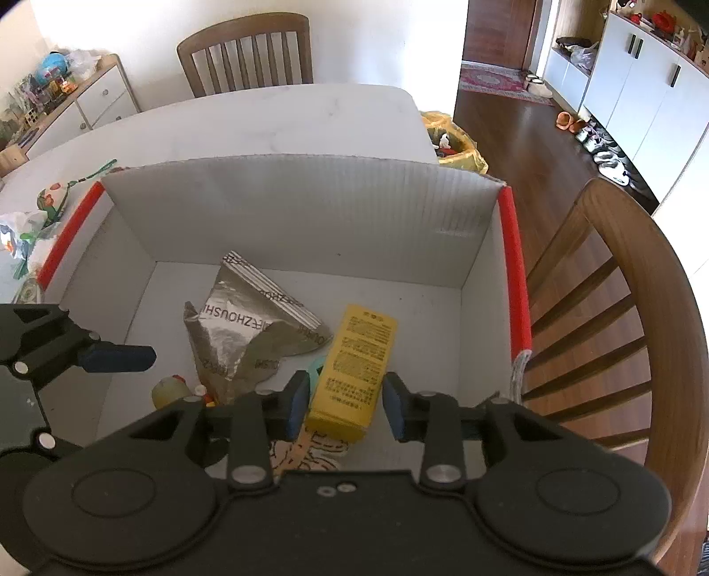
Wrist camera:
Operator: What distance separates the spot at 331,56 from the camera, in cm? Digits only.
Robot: 92.1
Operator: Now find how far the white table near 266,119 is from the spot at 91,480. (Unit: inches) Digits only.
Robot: 17.6
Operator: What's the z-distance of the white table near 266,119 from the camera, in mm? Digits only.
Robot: 384
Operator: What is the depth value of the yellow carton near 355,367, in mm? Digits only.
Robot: 139
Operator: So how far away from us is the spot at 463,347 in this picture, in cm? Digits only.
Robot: 20.9
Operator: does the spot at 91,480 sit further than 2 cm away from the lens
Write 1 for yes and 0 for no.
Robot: 1
